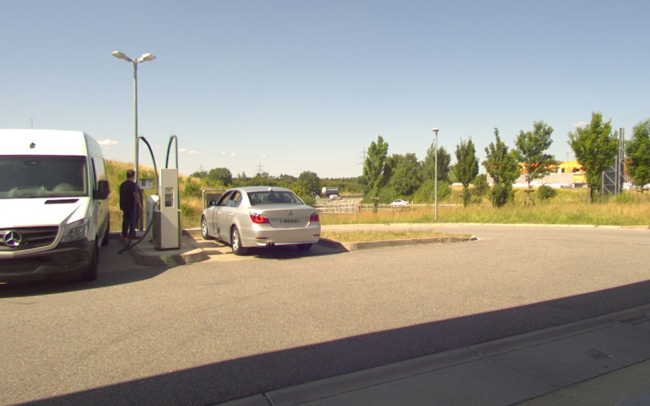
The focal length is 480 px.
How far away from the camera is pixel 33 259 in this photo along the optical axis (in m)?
6.98

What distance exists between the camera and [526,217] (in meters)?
22.8

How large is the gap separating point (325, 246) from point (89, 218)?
536 centimetres

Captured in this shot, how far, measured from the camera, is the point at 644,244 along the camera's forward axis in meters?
12.0

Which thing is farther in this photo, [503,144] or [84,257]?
[503,144]

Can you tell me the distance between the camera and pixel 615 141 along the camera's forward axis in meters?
25.4

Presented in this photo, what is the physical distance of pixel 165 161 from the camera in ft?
37.1

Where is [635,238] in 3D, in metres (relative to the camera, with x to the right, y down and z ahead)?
(8.72, 0.98, 13.06)

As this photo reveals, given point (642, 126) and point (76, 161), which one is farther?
point (642, 126)

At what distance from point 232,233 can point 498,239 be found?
7.35m

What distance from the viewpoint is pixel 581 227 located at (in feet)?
59.5

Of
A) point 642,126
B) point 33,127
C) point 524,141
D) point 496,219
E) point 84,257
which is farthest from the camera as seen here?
point 524,141

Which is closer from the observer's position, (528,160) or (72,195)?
(72,195)

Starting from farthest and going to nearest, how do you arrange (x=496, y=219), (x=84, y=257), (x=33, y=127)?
(x=496, y=219)
(x=33, y=127)
(x=84, y=257)

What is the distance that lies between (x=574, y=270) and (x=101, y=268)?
8.38m

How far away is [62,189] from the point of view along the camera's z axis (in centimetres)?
781

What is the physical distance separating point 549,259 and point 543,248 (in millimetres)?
2073

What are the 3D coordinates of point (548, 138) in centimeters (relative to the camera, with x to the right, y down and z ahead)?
(1535, -427, 3196)

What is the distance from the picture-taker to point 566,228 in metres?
17.9

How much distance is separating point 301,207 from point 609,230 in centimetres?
1175

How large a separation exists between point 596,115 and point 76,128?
26.4 meters

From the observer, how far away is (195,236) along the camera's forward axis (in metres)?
13.4

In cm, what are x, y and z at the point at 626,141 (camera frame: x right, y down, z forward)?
(1902, -374, 2923)
